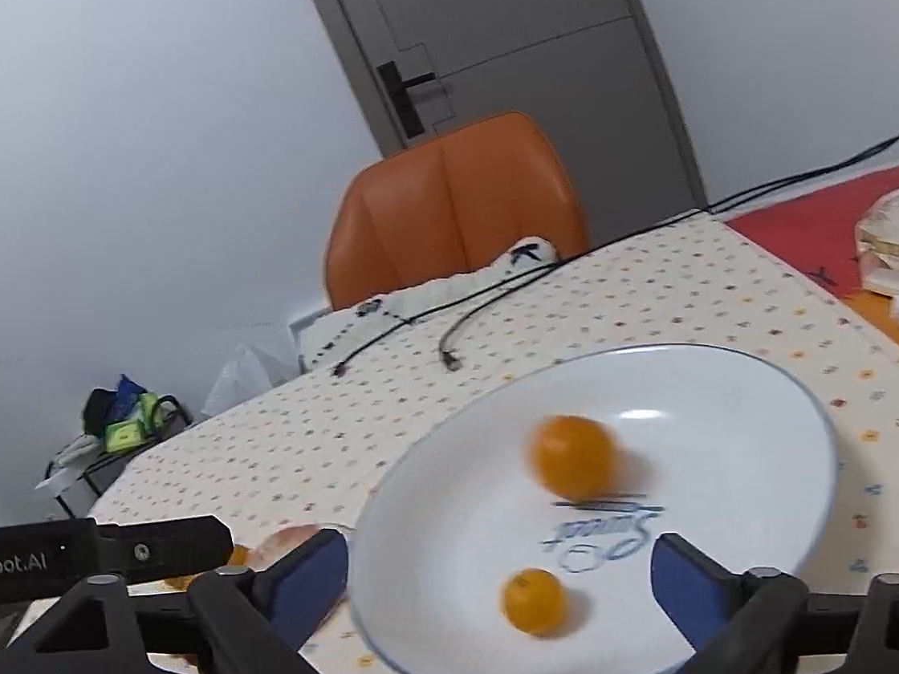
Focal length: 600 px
In the image, the white plate near (745, 381) is, relative to the smaller near (534, 602), on the right.
If the white plate near (745, 381) were picked up and set down at the larger near (572, 455), it would have traveled across the image to the left.
The smaller near (534, 602) is the target; the vertical direction the larger near (572, 455) needs to travel in the image is down.
